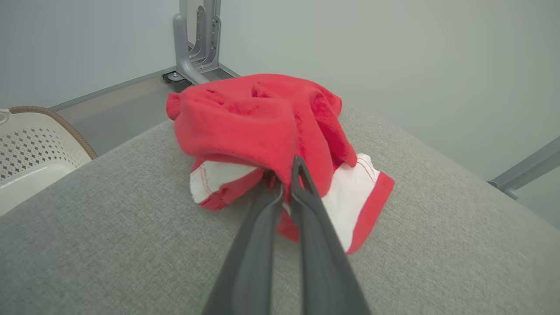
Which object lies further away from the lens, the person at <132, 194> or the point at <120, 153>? I can't spot any person.
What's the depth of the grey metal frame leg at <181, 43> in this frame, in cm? 65.2 cm
